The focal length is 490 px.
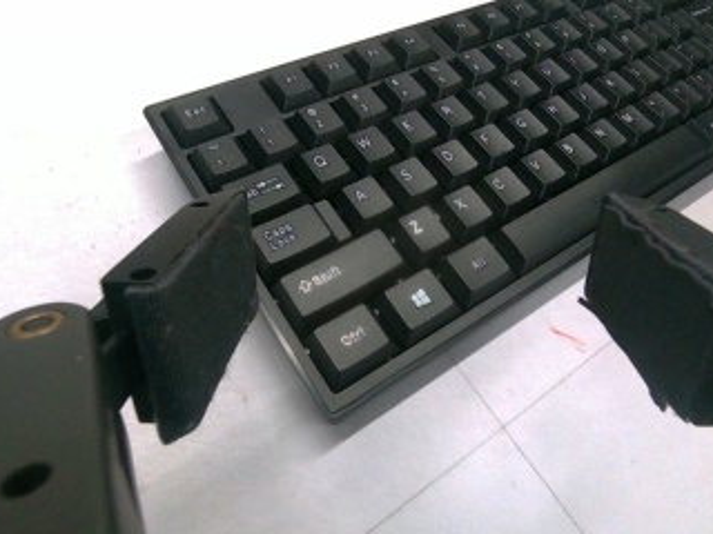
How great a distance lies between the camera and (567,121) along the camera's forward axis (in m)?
0.188

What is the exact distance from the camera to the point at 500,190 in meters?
0.167

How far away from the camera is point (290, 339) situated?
0.452 feet

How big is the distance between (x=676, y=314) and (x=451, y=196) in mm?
93

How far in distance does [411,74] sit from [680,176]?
0.118 meters

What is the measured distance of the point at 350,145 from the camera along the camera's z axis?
171 millimetres

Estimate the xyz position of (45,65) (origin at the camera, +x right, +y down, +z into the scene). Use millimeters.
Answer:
(-124, -81, 202)

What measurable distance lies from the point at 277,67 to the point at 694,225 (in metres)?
0.157

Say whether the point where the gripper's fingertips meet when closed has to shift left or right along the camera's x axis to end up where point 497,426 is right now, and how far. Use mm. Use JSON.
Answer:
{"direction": "right", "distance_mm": 31}

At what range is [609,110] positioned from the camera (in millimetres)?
198

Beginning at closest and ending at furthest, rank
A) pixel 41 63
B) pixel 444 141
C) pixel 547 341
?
pixel 547 341 → pixel 444 141 → pixel 41 63

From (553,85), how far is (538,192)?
0.058m

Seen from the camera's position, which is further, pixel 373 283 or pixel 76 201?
pixel 76 201

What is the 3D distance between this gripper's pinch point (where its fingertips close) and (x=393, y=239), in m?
0.051

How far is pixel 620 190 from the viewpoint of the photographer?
177 millimetres

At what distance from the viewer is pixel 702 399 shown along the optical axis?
0.244 feet

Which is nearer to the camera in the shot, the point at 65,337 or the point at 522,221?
the point at 65,337

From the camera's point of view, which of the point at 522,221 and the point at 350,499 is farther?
the point at 522,221

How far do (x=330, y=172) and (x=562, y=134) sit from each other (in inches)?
3.84

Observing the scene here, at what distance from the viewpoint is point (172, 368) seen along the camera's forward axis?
0.255 ft

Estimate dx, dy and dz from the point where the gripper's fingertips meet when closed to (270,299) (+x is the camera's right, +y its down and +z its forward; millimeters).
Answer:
(-37, 14, 36)

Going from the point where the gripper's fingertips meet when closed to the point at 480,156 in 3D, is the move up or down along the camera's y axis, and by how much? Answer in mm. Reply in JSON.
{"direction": "up", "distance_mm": 36}

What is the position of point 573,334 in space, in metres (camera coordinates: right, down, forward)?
(0.076, 0.024, 0.163)

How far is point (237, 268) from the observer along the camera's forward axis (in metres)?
0.101

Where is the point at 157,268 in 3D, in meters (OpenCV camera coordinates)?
(-0.031, 0.000, 0.078)

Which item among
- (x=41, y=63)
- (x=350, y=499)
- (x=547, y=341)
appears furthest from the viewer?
(x=41, y=63)

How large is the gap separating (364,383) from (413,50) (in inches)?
5.55
